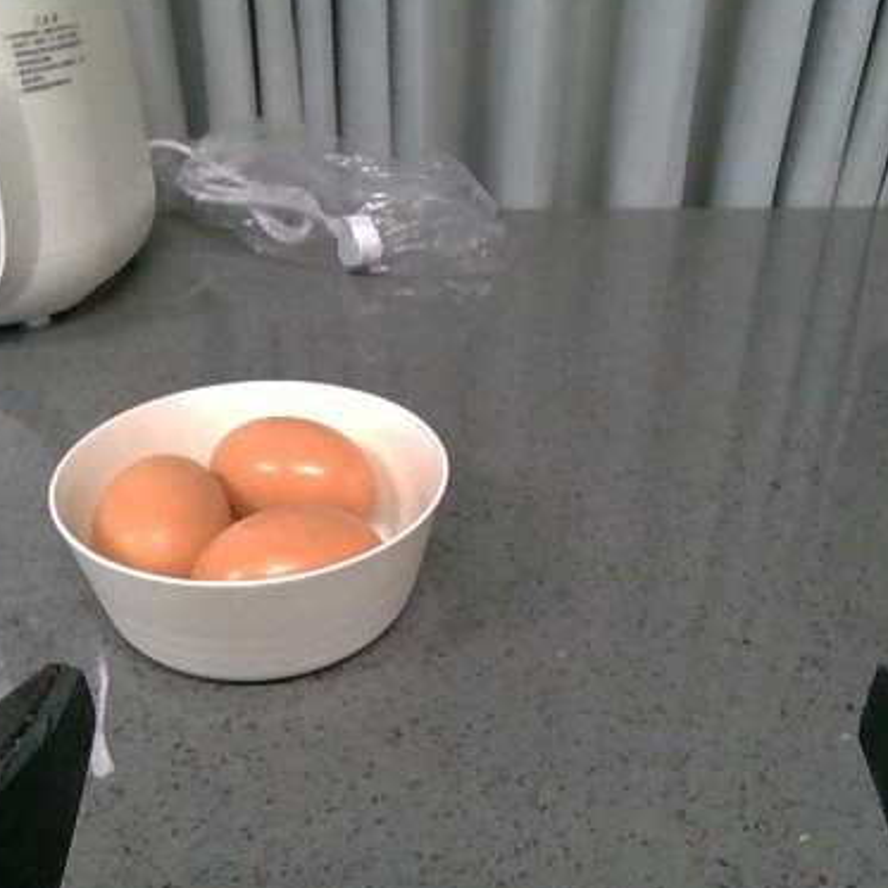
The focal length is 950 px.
what depth is the white bowl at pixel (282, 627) at
a) 39.4 cm
b) 24.8 cm
=> b
what depth is the orange-brown egg at pixel (277, 460) at
a) 19.4 cm
b) 47.2 cm
c) 30.2 cm
=> c
how much left or right till im lined up with the orange-brown egg at pixel (277, 460)
a) 4.2 cm right
b) 4.2 cm left
=> b
Is the arm lined up on the white bowl, give or take 4 cm?
a) Yes
b) No
=> b
